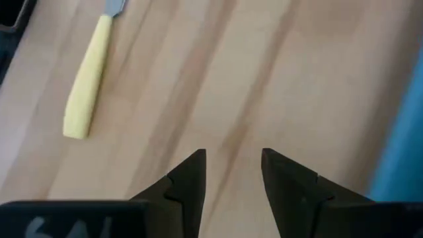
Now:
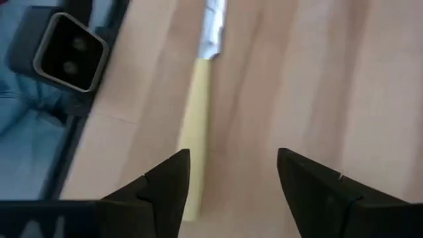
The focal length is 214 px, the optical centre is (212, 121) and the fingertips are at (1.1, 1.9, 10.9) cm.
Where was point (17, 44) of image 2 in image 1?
out of view
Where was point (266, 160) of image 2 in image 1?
[145, 103]
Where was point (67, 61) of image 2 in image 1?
out of view
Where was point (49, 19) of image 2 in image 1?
out of view
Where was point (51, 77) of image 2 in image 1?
out of view
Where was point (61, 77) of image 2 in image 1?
out of view
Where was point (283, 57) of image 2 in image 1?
[170, 23]
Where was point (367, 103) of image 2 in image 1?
[220, 70]
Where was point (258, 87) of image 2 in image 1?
[146, 44]
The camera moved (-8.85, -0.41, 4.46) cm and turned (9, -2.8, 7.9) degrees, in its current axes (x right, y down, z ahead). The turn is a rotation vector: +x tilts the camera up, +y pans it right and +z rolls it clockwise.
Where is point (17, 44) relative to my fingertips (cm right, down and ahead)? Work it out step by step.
Match in image 1: out of view, so can't triangulate
Depth ≈ 13.4 cm
Right of the camera ≈ -12.4 cm
Down from the camera ≈ -4.8 cm
From the fingertips = (right, down, depth) - fingertips = (-12.4, -4.8, 13.4) - (1.1, 1.9, 10.9) = (-13.5, -6.7, 2.5) cm
If I closed now, would that point be between the fingertips? no
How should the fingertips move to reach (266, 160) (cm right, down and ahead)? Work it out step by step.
Match in image 1: (145, 103)
Lens distortion: small
With the camera's turn undone = (145, 103) rotated by (-9, 2.8, -7.9) degrees = (157, 145)
Parallax in x = 157 - 266 = -109 px
Pixels from centre = 157 - 212 = -55 px
Depth = (focal length × move right - pixels from centre × move ahead) / parallax = (214 × (-8.85) - (-55) × 4.46) / (-109) = (-1893.9 - (-245.3)) / (-109) = -1648.6 / (-109) = 15.1 cm
Right of the camera = (x - centre x) × depth / focal length = (266 - 212) × 15.1 / 214 = 3.8 cm
Down from the camera = (y - centre y) × depth / focal length = (160 - 121) × 15.1 / 214 = 2.8 cm
From the fingertips = (right, down, depth) - fingertips = (3.8, 2.8, 15.1) - (1.1, 1.9, 10.9) = (2.7, 0.9, 4.2) cm
If I closed now, would that point be between the fingertips? no
